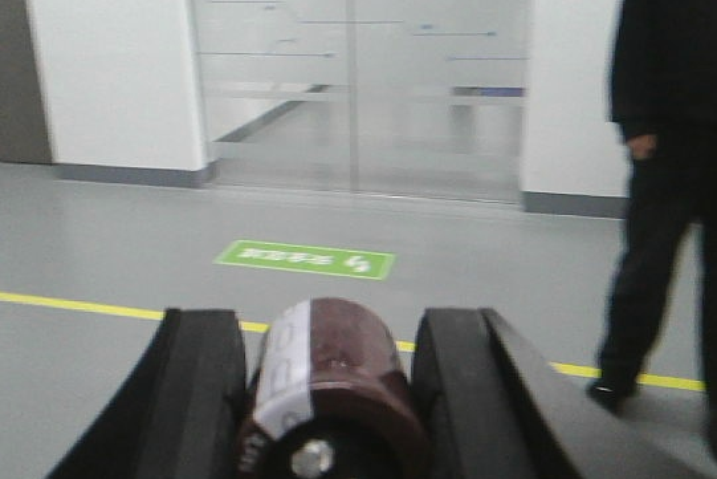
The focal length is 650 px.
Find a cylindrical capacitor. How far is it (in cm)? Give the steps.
Position in the image: (335, 392)
Edge pixels: (251, 407), (414, 407)
Size in the image = 414 - 251 = 163 px
True size ≈ 2.2 cm
Distance from the camera = focal length · true size / size in the image = 650 · 2.2 / 163 = 8.8 cm
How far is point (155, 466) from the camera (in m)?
0.07
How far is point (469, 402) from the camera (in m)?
0.09
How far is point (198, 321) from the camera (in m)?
0.10
